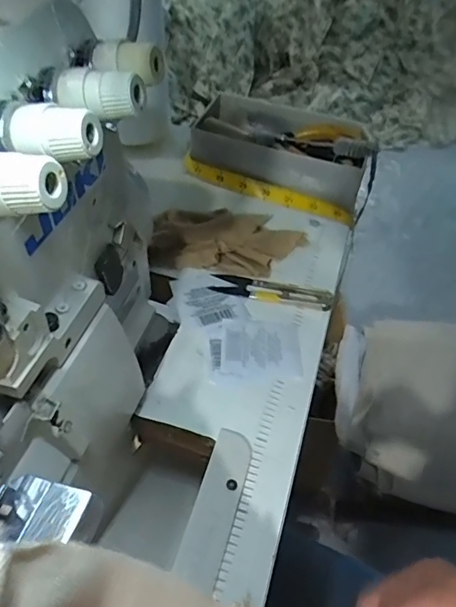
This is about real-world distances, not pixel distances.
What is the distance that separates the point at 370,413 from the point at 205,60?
1.772 meters

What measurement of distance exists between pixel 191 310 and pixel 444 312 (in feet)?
4.358

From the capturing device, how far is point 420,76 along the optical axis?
2.487 metres

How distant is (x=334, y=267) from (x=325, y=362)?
523 mm

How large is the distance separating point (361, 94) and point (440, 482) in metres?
2.029

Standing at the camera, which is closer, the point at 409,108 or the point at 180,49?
the point at 180,49

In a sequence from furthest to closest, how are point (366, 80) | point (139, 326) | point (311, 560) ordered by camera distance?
point (366, 80) → point (311, 560) → point (139, 326)

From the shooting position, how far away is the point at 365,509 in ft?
3.438

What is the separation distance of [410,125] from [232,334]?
7.562 feet

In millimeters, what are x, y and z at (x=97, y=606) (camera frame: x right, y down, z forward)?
(-47, 110, 184)

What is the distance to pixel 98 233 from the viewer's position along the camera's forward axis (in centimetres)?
29.5

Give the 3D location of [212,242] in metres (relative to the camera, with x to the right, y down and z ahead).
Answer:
(-0.013, -0.052, 0.439)

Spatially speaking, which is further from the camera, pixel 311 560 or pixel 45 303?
pixel 311 560

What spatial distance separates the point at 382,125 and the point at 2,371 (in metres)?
2.481

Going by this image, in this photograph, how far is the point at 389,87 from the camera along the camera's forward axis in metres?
2.435

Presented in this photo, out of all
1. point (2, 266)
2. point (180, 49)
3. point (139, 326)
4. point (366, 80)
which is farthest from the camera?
point (366, 80)

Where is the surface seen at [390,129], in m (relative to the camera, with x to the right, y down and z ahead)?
(0.752, -0.807, 2.344)

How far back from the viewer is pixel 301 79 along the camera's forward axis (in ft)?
7.410

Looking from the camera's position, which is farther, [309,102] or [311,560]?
[309,102]

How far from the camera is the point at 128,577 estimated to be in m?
0.197

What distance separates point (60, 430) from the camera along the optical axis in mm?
244

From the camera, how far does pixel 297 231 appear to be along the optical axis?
1.583 feet

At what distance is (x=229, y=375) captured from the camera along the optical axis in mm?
365
